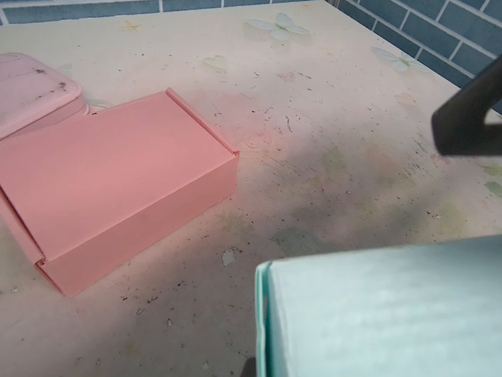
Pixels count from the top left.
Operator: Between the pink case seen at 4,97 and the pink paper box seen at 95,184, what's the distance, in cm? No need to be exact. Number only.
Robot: 14
